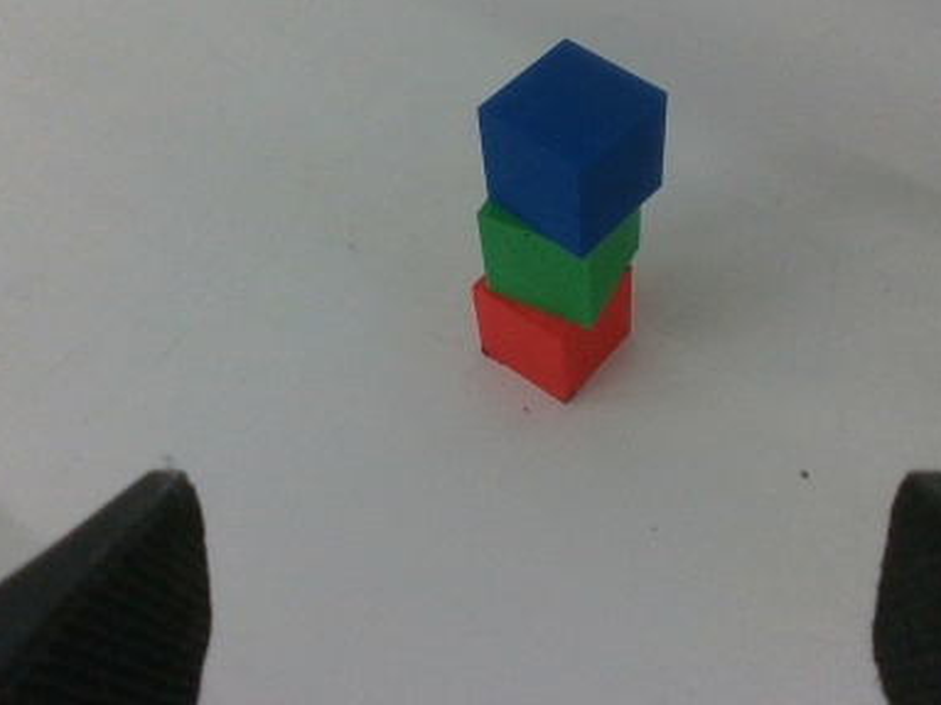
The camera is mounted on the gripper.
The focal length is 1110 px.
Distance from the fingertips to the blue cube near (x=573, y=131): 281 millimetres.
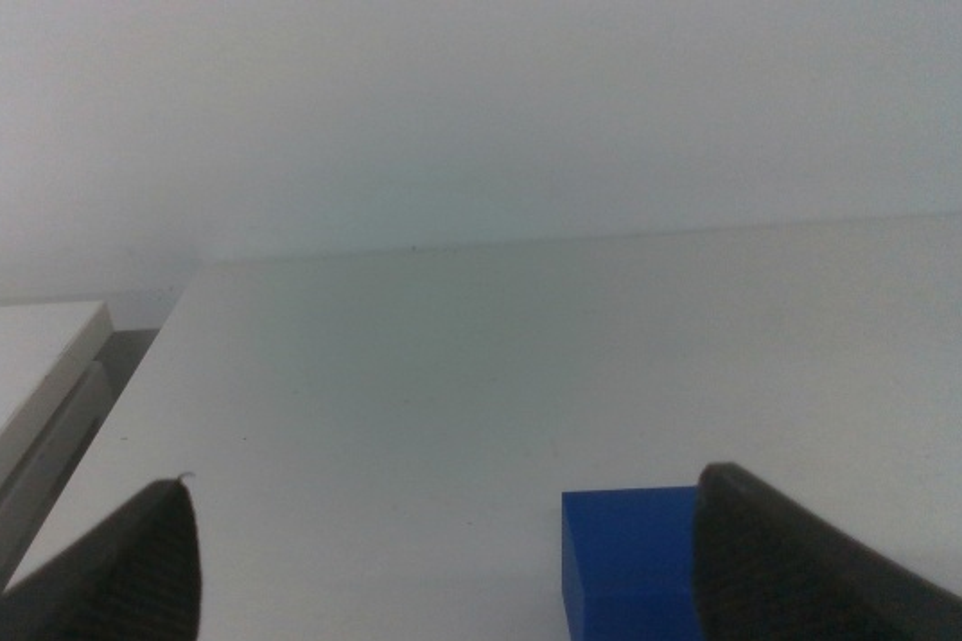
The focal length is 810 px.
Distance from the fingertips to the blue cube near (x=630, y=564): 175 millimetres.
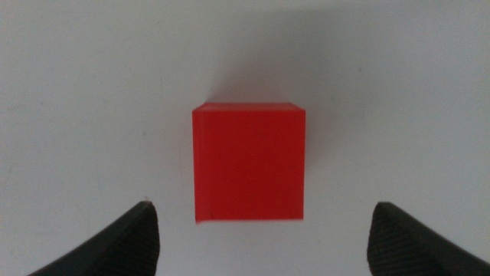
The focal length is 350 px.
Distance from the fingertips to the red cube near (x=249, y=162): 38 millimetres.
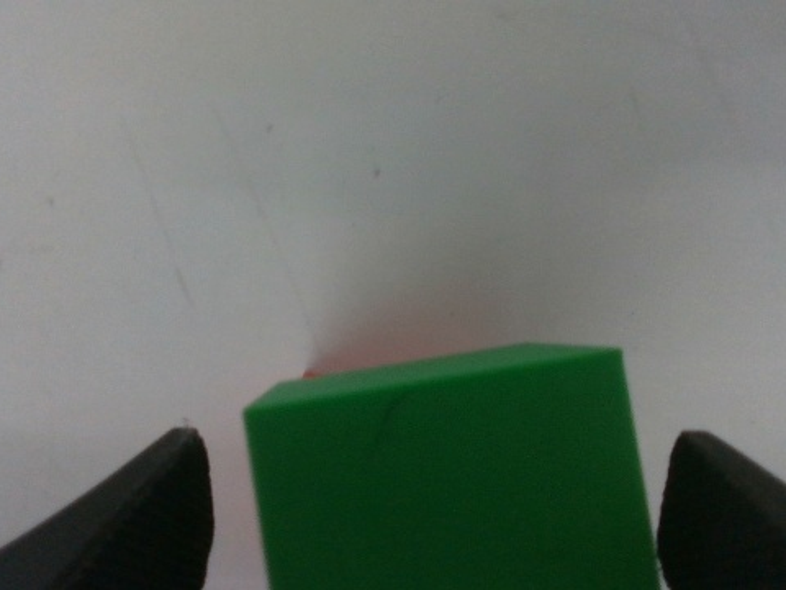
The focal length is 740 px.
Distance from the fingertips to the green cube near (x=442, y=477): 16 millimetres.
